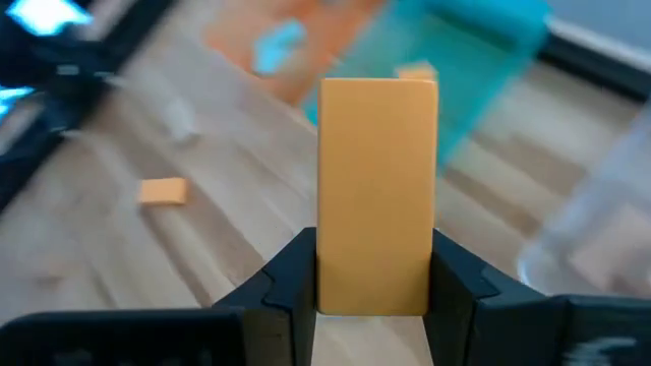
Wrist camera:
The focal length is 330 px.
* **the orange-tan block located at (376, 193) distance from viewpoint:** 8.3cm
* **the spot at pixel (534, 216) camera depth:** 27.8cm
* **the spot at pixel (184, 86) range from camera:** 47.0cm
